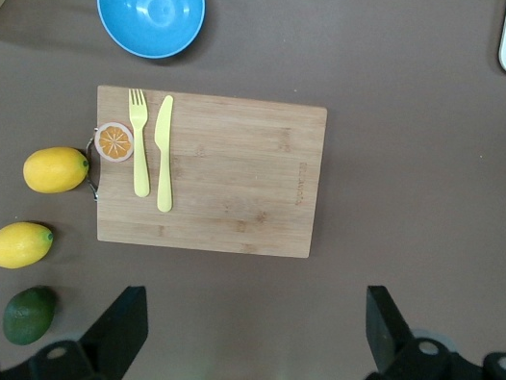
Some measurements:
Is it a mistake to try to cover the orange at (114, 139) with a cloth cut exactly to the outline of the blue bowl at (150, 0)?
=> no
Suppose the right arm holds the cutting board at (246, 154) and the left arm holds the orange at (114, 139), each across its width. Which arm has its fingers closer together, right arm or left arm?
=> left arm
